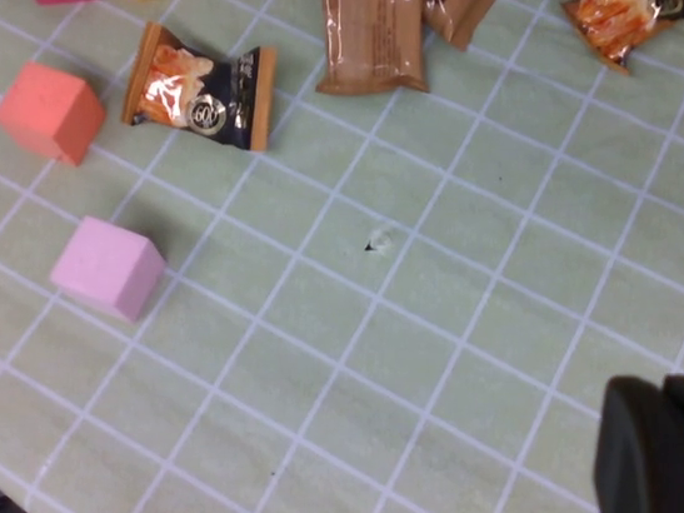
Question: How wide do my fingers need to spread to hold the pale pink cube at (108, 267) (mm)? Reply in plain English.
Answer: The pale pink cube at (108, 267) has a width of 47 millimetres.

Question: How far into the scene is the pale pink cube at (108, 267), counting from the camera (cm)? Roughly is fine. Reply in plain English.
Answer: From the viewpoint of this photo, the pale pink cube at (108, 267) is 36 centimetres away.

